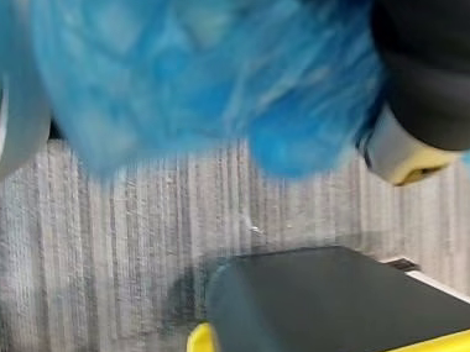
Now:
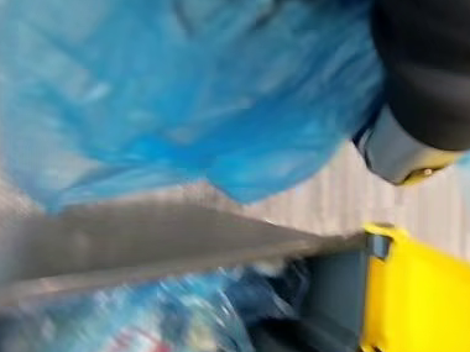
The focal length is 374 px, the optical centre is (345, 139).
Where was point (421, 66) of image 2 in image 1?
on the gripper
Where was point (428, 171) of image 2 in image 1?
on the gripper
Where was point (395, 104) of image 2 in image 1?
on the gripper
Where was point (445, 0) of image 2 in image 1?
on the gripper
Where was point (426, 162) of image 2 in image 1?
on the gripper
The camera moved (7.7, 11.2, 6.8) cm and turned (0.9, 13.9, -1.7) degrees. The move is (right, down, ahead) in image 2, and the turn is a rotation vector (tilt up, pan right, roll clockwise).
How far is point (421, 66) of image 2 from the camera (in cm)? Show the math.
Match in image 1: it moves with the camera, so can't triangulate
Depth ≈ 6.8 cm
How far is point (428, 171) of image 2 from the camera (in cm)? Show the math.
Match in image 1: it moves with the camera, so can't triangulate
Depth ≈ 10.3 cm
